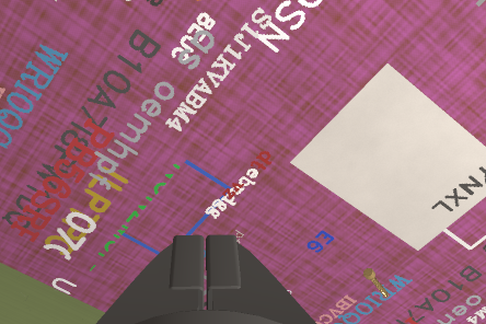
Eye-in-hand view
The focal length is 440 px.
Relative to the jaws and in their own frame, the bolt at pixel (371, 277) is 11.6 centimetres right, 12.3 centimetres down and 11.4 centimetres forward.
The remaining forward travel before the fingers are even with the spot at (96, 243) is 12.0 centimetres.
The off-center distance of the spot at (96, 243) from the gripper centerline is 7.3 centimetres left.
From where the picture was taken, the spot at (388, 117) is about 26.0 centimetres away.
